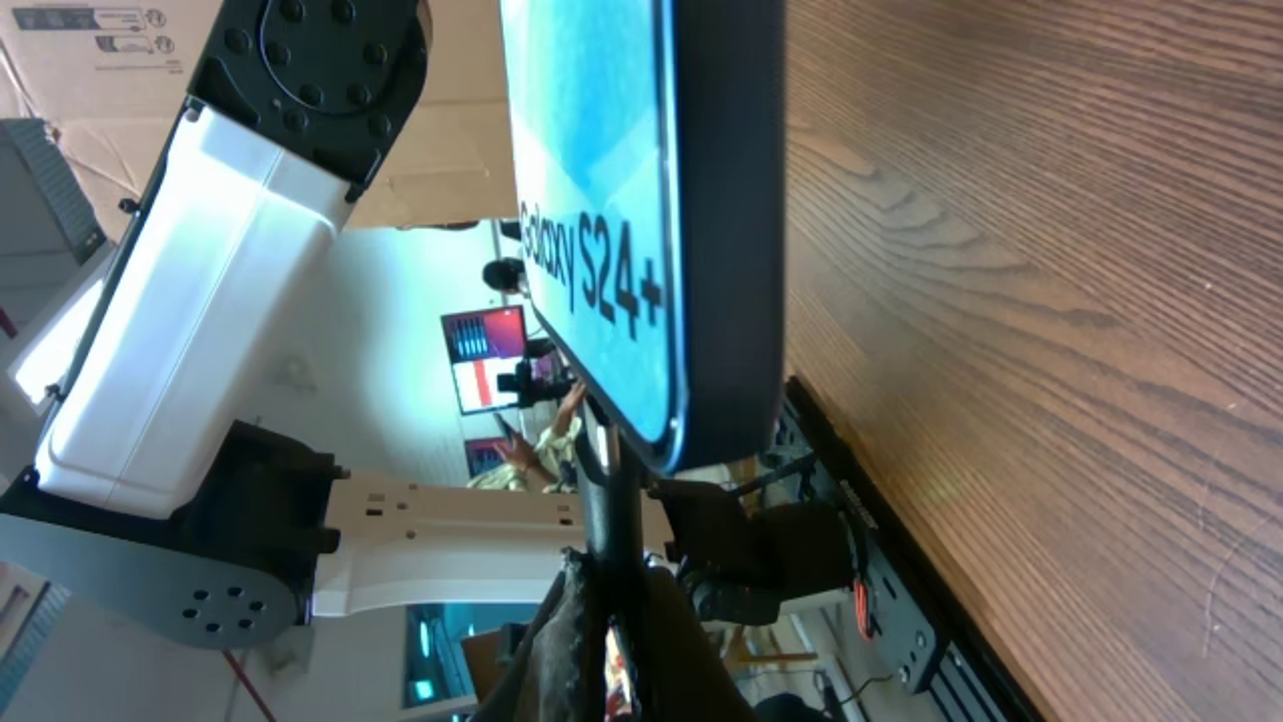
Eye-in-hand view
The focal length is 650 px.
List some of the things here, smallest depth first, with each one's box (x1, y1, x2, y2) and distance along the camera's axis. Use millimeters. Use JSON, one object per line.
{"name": "brown cardboard box", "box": [0, 0, 515, 239], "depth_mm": 659}
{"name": "computer monitor", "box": [443, 307, 525, 415], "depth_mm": 3119}

